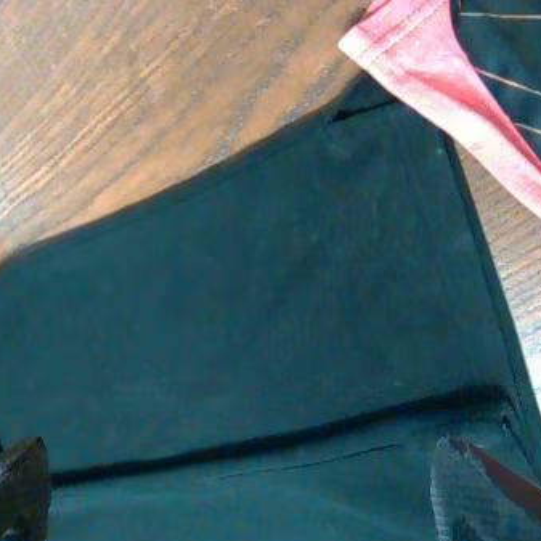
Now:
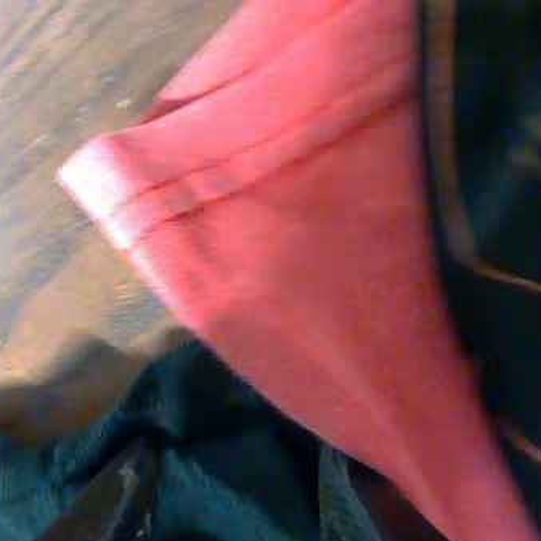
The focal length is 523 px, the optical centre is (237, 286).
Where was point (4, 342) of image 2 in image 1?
[243, 123]
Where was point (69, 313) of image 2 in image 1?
[280, 98]
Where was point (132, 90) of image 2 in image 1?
out of view
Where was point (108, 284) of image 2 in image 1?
[299, 79]
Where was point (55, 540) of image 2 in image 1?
on the gripper
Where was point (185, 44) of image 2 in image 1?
out of view
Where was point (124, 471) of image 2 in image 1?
on the gripper
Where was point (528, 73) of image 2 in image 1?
out of view
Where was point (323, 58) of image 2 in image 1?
out of view
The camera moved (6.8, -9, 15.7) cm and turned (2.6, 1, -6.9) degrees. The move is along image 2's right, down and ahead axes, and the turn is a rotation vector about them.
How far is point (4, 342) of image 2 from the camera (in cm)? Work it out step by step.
Match in image 1: (243, 123)
Lens distortion: small
Without the rotation = (243, 123) rotated by (-2.6, -1, 6.9) degrees = (252, 150)
Shift in x = 252 - 4 = 248 px
Pixels from centre = 252 - 237 = 15 px
Depth = (focal length * move right - pixels from centre * move ahead) / shift = (523 * 6.8 - 15 * 15.7) / 248 = (3556.4 - 235.5) / 248 = 3320.9 / 248 = 13.4 cm
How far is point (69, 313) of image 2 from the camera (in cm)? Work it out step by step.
Match in image 1: (280, 98)
Lens distortion: small
Without the rotation = (280, 98) rotated by (-2.6, -1, 6.9) degrees = (291, 130)
Shift in x = 291 - 69 = 222 px
Pixels from centre = 291 - 237 = 54 px
Depth = (focal length * move right - pixels from centre * move ahead) / shift = (523 * 6.8 - 54 * 15.7) / 222 = (3556.4 - 847.8) / 222 = 2708.6 / 222 = 12.2 cm
